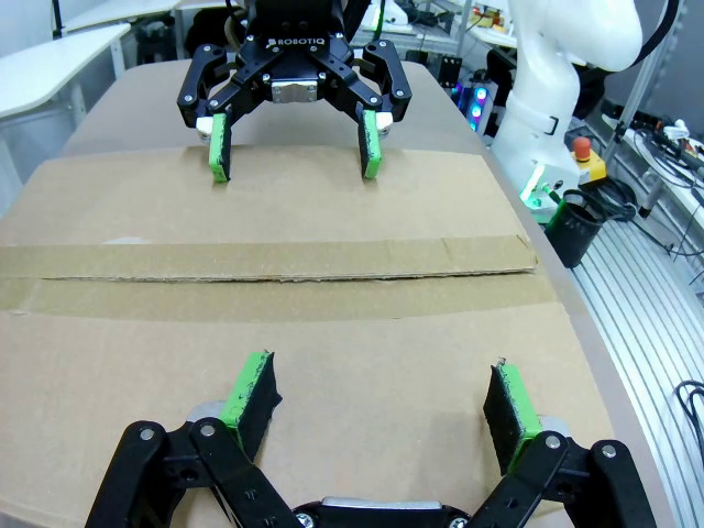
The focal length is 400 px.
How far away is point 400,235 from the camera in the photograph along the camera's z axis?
0.696 ft

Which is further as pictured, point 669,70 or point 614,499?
point 669,70

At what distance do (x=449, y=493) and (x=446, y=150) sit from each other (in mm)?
449

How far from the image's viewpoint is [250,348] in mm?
158

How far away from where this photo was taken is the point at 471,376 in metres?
0.160

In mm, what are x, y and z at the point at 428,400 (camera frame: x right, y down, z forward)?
(30, 52, 151)

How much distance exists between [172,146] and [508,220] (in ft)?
1.327

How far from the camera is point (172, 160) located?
0.794 ft

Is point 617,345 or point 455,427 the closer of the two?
point 455,427

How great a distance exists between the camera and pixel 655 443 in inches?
14.69

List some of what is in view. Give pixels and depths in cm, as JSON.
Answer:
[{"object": "black cup", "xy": [572, 226], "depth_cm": 54.6}]

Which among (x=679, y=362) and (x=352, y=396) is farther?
(x=679, y=362)

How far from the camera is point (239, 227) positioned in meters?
0.205

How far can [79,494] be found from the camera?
0.105m

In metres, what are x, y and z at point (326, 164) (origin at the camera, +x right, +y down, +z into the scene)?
(-0.018, -0.069, 0.252)

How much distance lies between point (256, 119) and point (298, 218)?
0.351 m

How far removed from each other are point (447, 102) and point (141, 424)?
642mm

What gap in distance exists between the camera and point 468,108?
1.953 metres
